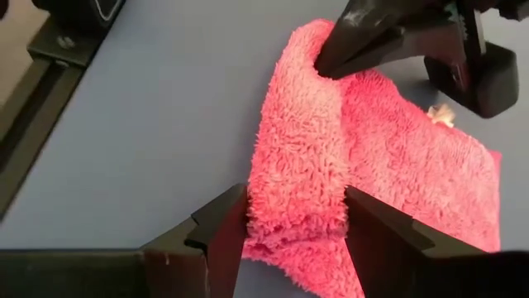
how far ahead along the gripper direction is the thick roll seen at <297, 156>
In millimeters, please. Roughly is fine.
8 mm forward.
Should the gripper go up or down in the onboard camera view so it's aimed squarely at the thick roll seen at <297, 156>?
Should be up.
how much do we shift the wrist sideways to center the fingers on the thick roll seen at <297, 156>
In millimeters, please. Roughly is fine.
For the thick roll seen at <297, 156>: 3 mm to the right.
